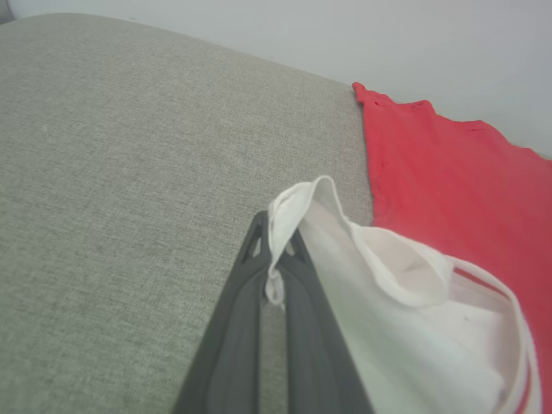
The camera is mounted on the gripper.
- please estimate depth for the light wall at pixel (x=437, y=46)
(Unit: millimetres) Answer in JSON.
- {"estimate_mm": 464}
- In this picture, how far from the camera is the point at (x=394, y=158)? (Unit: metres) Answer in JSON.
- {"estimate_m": 0.248}
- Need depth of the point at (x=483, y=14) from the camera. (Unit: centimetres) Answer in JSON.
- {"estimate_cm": 41.8}
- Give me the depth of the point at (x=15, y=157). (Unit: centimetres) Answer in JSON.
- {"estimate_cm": 17.2}
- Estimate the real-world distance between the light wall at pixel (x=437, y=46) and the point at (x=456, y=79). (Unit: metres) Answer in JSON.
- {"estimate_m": 0.077}
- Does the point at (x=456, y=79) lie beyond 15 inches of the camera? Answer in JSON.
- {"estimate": true}
